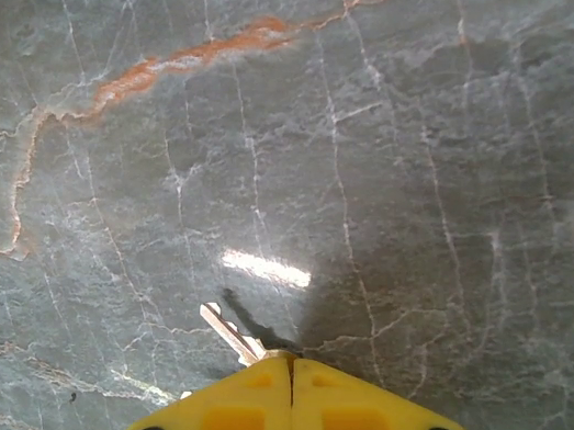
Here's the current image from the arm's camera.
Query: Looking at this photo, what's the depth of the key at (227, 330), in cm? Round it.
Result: 10 centimeters, roughly.
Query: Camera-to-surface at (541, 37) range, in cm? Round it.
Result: Approximately 7 centimeters.
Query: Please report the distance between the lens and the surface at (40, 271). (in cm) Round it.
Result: The surface at (40, 271) sits about 13 centimeters away.
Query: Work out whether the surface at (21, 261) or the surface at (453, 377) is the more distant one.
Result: Farther: the surface at (21, 261)
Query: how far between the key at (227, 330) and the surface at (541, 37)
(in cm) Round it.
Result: I get 8 centimeters.
